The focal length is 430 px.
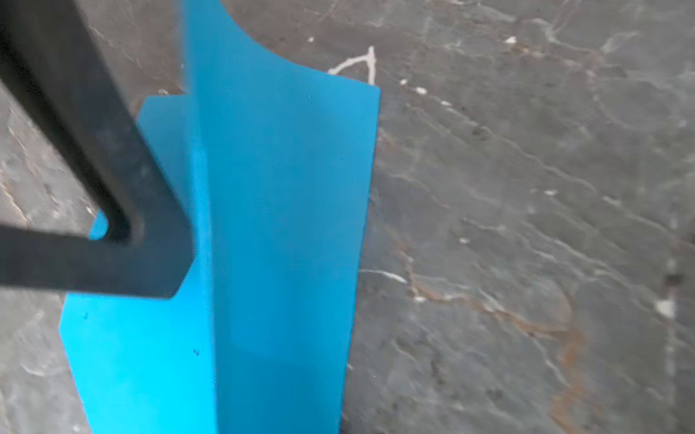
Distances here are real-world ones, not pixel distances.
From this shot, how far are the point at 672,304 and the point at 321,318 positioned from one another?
0.276ft

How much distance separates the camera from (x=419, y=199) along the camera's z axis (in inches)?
5.81

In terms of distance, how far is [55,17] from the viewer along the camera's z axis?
0.201 ft

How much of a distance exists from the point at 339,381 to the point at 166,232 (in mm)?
63

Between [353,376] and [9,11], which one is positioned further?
[353,376]

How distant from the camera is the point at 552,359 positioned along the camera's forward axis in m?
0.123

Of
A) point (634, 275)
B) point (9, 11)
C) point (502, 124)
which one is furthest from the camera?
point (502, 124)

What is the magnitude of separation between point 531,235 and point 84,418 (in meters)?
0.141

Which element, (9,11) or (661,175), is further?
(661,175)

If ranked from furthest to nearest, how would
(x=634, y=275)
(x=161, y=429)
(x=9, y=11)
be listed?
(x=634, y=275) → (x=161, y=429) → (x=9, y=11)

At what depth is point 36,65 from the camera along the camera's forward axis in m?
0.062

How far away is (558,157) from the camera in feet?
0.501

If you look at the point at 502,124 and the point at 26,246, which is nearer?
the point at 26,246

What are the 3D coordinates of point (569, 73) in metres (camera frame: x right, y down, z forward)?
(0.067, -0.042, 0.168)

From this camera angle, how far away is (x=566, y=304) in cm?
13.0

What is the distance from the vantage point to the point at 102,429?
111 mm

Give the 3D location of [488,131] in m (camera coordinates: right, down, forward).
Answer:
(0.041, -0.024, 0.159)

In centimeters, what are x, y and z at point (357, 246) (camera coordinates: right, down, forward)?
(0.1, 0.9, 13.9)

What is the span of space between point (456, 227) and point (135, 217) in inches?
3.78

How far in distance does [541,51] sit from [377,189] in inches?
2.84

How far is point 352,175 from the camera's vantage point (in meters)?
0.149

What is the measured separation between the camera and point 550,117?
0.160 metres
